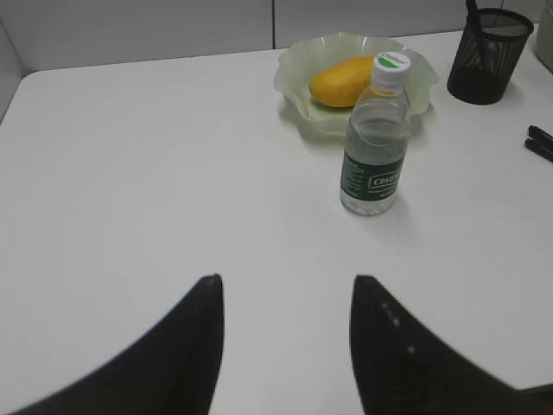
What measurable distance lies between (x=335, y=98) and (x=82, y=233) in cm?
33.6

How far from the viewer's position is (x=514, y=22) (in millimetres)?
557

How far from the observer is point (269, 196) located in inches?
18.49

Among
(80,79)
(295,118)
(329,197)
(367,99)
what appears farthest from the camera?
(80,79)

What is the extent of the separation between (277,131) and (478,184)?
24.5cm

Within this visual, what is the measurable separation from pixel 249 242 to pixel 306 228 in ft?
0.198

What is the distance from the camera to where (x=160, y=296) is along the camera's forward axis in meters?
0.386

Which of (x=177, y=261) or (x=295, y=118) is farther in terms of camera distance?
(x=295, y=118)

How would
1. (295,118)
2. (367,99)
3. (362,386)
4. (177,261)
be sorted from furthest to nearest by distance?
1. (295,118)
2. (177,261)
3. (367,99)
4. (362,386)

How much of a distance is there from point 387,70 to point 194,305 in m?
0.286

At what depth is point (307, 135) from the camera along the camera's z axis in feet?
1.783

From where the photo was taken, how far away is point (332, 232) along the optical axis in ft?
1.420

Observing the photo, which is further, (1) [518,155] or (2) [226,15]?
(2) [226,15]

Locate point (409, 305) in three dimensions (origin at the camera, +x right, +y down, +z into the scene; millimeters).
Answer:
(117, 99, 375)

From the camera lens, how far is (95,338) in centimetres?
36.0

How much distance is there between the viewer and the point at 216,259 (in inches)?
16.23

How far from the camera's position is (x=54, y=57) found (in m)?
0.654

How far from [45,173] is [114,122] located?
0.367ft

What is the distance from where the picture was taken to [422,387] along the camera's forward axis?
0.224 feet

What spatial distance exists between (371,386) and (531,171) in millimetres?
481

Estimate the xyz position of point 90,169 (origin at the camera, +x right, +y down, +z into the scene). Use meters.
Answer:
(-0.220, -0.027, 0.505)

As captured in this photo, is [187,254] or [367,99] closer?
[367,99]

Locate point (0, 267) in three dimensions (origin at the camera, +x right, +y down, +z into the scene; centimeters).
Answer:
(-26.5, 7.2, 41.2)
